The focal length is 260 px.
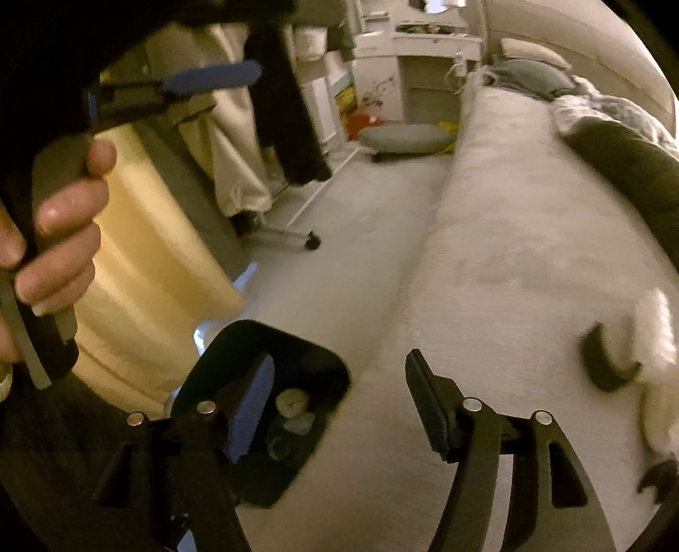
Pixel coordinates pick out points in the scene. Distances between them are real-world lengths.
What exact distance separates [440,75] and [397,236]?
46.31 inches

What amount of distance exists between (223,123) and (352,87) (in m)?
1.266

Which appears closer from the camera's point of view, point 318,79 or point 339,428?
point 339,428

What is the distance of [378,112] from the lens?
1331 mm

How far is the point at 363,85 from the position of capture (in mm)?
1214

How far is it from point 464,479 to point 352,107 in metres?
1.694

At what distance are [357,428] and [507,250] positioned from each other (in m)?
0.161

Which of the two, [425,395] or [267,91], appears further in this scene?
[267,91]

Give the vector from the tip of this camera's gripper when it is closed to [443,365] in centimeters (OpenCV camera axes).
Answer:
(5.6, 0.7, 0.1)

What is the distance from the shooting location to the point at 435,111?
50.27 inches

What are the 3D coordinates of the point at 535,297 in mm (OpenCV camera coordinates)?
(128, 7, 135)

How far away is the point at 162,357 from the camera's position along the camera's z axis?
55.9 centimetres

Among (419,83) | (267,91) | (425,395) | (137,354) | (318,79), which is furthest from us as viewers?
(419,83)

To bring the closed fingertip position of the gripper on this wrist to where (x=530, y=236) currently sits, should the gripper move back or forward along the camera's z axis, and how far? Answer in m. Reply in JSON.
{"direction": "forward", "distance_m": 0.039}

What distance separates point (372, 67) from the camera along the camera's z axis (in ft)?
3.595

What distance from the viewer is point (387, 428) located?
119 mm

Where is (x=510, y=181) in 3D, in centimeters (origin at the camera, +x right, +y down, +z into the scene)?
(18.7, -11.4, 22.3)

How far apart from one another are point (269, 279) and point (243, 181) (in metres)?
0.357

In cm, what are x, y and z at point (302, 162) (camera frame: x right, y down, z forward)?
(-8.2, -27.9, 54.0)

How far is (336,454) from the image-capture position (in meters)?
0.122

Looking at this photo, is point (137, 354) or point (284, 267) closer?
point (137, 354)

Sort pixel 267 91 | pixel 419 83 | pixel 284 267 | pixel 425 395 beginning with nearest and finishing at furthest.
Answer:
pixel 425 395, pixel 267 91, pixel 284 267, pixel 419 83

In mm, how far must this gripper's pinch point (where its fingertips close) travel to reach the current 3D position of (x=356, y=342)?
496

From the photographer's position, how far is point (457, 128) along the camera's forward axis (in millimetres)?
1161

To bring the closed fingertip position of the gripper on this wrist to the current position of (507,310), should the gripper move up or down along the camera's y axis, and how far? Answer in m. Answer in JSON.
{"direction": "up", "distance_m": 0.022}

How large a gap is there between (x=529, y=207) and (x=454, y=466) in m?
0.227

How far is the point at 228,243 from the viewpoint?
0.737m
